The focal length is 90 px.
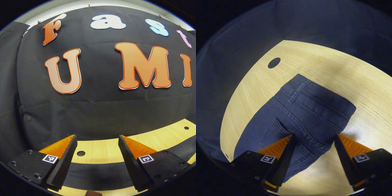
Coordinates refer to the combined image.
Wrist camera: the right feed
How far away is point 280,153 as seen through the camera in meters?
0.083

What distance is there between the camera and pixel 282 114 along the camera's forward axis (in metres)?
0.193

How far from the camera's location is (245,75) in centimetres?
39.0

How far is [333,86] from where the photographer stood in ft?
0.576

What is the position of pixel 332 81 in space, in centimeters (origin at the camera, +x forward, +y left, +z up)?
(18.1, -8.5, 4.3)

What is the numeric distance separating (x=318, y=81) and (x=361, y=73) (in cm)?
11.2

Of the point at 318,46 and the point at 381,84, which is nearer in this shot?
the point at 381,84

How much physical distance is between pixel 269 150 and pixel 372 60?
0.847m

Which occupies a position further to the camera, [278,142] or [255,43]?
[255,43]

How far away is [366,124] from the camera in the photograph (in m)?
0.116

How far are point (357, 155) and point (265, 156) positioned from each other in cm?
9.4

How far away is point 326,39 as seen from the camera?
1.453ft

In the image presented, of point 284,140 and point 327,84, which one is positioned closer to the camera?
point 284,140

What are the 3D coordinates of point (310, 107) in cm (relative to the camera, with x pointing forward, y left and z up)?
(17.1, -3.4, -2.1)

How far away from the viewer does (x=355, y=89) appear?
5.89 inches

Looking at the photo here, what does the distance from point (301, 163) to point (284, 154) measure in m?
0.081

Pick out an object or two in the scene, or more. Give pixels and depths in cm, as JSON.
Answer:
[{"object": "dark blue denim jeans", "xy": [303, 114], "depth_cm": 17.1}, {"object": "light wooden tabletop", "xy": [377, 92], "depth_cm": 12.3}]

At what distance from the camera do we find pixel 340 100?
15.3cm
